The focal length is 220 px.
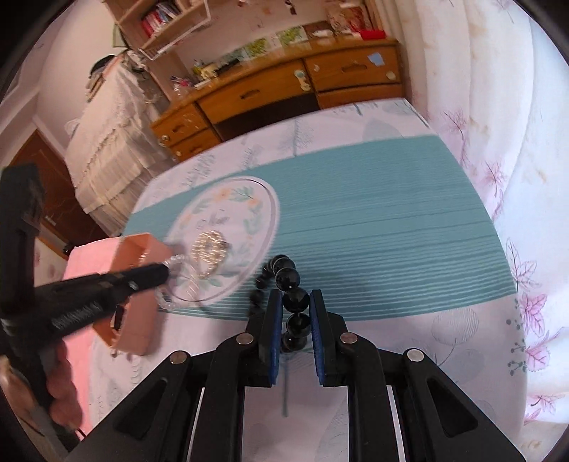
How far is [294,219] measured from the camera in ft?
0.783

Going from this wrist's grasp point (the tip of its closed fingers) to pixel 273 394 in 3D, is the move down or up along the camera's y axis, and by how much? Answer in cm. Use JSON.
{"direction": "down", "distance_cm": 8.9}

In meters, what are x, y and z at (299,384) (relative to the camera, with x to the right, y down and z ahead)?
(0.004, 0.113, 0.150)

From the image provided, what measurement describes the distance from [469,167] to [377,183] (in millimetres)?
316

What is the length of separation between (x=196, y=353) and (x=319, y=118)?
40.3cm

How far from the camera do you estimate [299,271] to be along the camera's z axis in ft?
0.672

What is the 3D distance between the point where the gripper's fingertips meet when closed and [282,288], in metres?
0.013

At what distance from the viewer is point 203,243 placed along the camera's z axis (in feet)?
0.889

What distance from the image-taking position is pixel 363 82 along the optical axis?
1.985ft

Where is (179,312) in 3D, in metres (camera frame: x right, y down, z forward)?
(-0.141, 0.083, 0.230)

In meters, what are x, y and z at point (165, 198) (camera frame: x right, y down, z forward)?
(-0.277, -0.100, 0.401)

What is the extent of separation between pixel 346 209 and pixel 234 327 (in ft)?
0.539

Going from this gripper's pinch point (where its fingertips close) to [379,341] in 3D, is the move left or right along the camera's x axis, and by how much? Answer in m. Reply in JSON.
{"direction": "right", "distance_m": 0.064}

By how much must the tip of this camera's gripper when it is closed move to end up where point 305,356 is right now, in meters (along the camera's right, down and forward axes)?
(0.008, 0.054, 0.032)

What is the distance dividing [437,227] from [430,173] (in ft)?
0.251

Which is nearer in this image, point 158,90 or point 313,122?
point 313,122

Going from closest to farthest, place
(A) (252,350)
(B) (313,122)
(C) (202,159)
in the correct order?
(A) (252,350) < (B) (313,122) < (C) (202,159)

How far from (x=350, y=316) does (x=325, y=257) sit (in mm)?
61

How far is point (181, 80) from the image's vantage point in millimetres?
889

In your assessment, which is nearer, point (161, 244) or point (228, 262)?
point (228, 262)

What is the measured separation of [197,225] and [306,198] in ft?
0.551

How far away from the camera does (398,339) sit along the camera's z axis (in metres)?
0.143

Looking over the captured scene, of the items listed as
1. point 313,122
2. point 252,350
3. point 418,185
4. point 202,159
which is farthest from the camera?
point 202,159

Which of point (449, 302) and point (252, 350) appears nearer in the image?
point (252, 350)

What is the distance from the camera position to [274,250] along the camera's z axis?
22.7 centimetres

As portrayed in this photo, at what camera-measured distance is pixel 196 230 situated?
0.296m

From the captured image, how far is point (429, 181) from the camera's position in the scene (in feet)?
0.663
